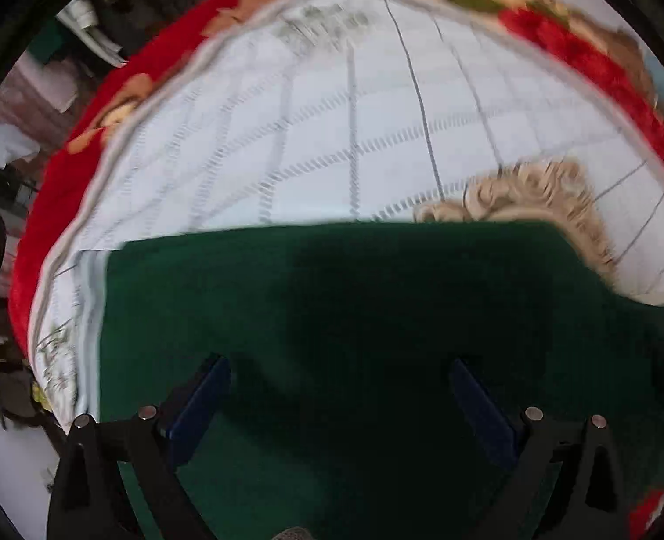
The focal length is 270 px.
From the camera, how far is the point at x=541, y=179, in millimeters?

Approx. 131 millimeters

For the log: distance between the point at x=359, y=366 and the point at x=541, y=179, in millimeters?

Approx. 165 millimeters

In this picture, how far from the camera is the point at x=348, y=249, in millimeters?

Approx. 128 millimeters

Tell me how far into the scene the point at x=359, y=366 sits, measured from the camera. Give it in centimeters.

Approx. 11.2 centimeters

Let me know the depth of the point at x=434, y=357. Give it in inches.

Approx. 4.2 inches

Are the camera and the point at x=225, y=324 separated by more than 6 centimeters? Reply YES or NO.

YES

